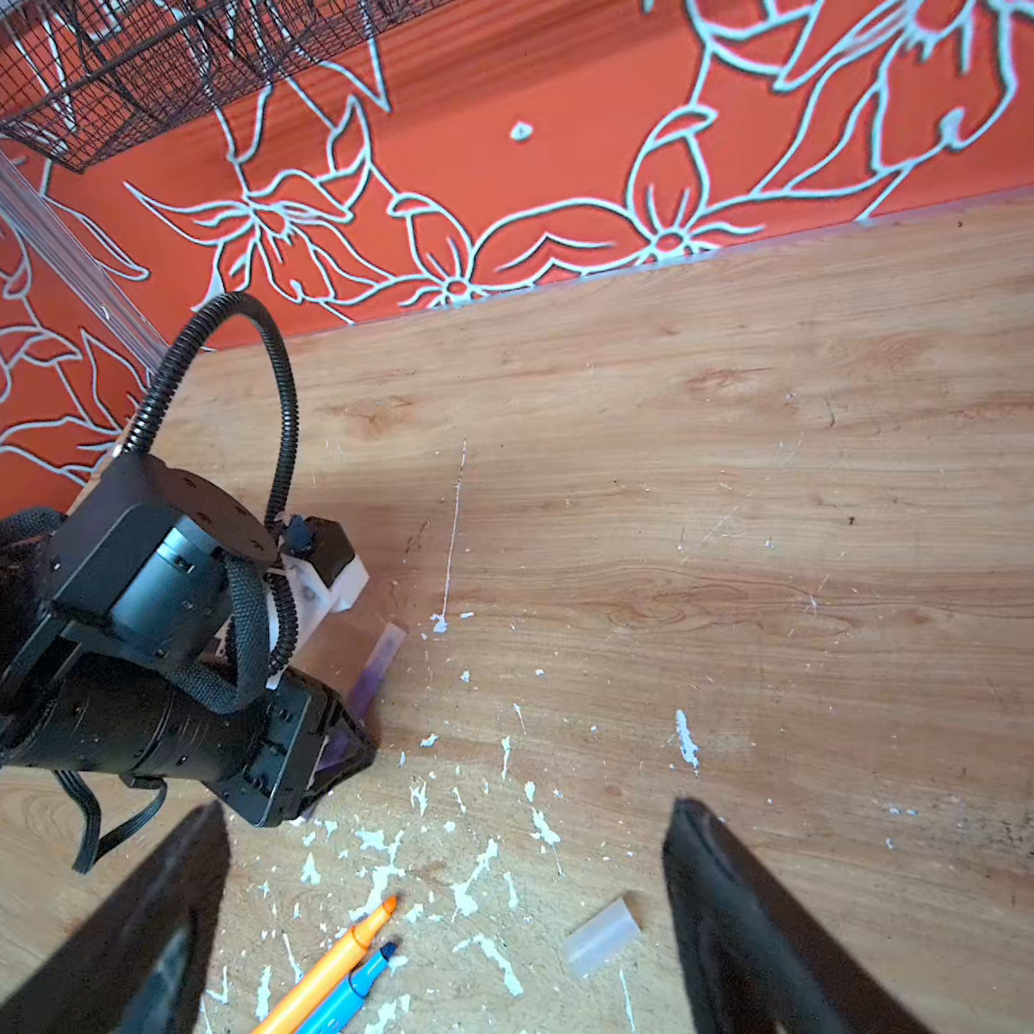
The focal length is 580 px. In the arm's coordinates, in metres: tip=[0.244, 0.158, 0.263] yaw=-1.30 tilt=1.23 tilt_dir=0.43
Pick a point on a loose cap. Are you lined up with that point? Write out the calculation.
Loose cap: pixel (601, 936)
Going straight down, the gripper lands at: (662, 971)
Offset right in the picture: about -0.023 m
Offset up in the picture: about 0.013 m
Picture right, in the arm's axes = (cos(yaw), sin(yaw)) = (cos(-1.30), sin(-1.30)) = (0.267, -0.964)
Picture up, in the arm's axes = (-sin(yaw), cos(yaw)) = (0.964, 0.267)
Move = offset right * picture right + offset up * picture up = -0.023 * (0.267, -0.964) + 0.013 * (0.964, 0.267) = (0.006, 0.026) m
New position = tip + move = (0.244, 0.158) + (0.006, 0.026) = (0.250, 0.184) m
Distance to move = sqrt(0.006^2 + 0.026^2) = 0.027 m
Lined up (within 0.02 m)? 0.027 >= 0.02, so no
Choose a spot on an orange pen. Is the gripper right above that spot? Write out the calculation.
Orange pen: pixel (329, 968)
Going straight down, the gripper lands at: (662, 971)
Offset right in the picture: about -0.168 m
Offset up in the picture: about 0.007 m
Picture right, in the arm's axes = (cos(yaw), sin(yaw)) = (cos(-1.30), sin(-1.30)) = (0.267, -0.964)
Picture up, in the arm's axes = (-sin(yaw), cos(yaw)) = (0.964, 0.267)
Move = offset right * picture right + offset up * picture up = -0.168 * (0.267, -0.964) + 0.007 * (0.964, 0.267) = (-0.038, 0.164) m
New position = tip + move = (0.244, 0.158) + (-0.038, 0.164) = (0.206, 0.322) m
Distance to move = sqrt((-0.038)^2 + 0.164^2) = 0.168 m
Lined up (within 0.02 m)? 0.168 >= 0.02, so no
